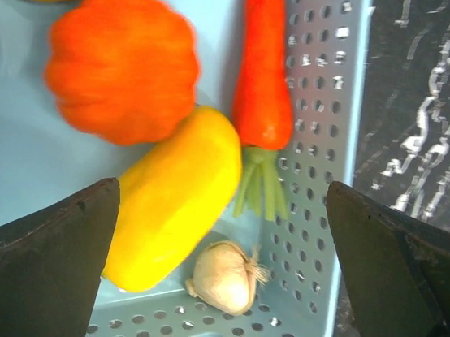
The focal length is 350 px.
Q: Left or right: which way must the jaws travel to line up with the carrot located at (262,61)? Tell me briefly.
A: Easy: right.
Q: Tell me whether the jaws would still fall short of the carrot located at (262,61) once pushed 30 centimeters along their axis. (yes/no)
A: No.
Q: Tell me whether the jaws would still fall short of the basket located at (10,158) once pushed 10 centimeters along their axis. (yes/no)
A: No.
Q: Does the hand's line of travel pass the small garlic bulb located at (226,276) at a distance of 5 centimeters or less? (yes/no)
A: No.
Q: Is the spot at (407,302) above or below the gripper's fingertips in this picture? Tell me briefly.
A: The spot at (407,302) appears below the gripper's fingertips in the picture.
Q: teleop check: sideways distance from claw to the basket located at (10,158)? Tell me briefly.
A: Roughly 12.5 centimeters left for the basket located at (10,158).
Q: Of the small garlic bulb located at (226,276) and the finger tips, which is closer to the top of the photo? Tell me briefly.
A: The finger tips are nearer the top of the photo than the small garlic bulb located at (226,276).
